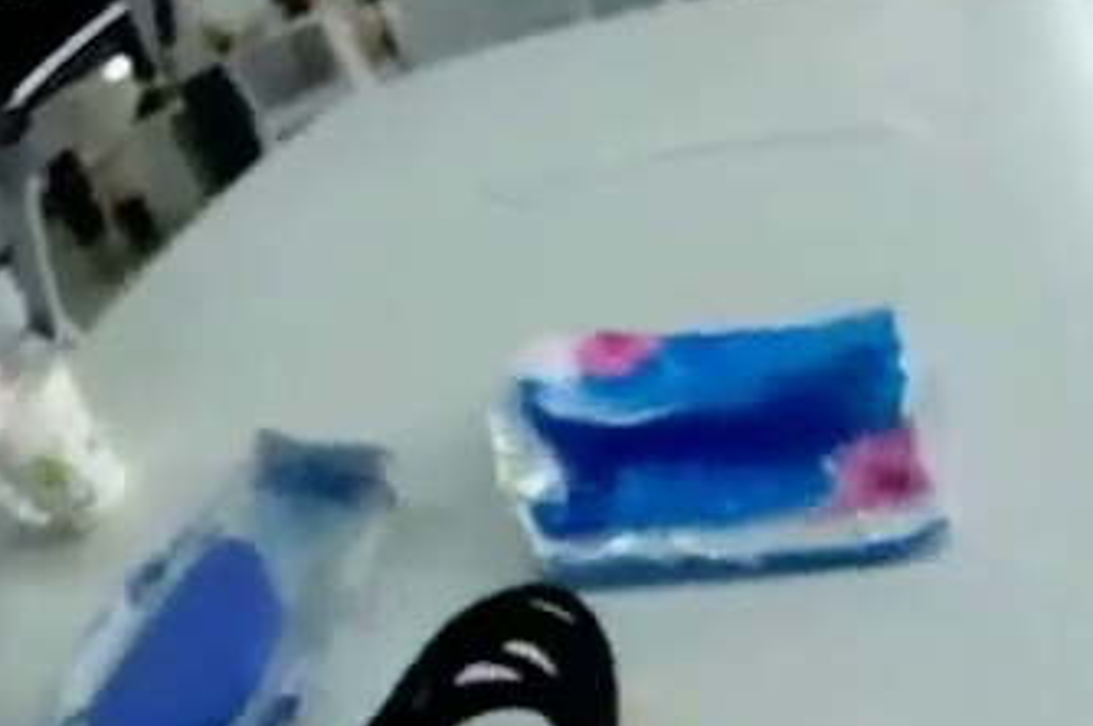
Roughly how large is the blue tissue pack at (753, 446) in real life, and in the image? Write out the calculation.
Real size: about 13.3 cm
Endpoints: (498, 467), (919, 433)
Apparent size = sqrt((919 - 498)^2 + (467 - 433)^2) = 422 px
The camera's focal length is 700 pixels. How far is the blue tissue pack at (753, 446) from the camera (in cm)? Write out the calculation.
Depth = focal length * real size / apparent size = 700 * 13.3 / 422 = 22.1 cm
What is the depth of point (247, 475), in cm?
29.0
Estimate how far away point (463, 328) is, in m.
0.331
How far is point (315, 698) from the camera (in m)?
0.200
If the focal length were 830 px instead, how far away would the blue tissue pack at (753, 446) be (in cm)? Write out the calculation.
Depth = focal length * real size / apparent size = 830 * 13.3 / 422 = 26.2 cm
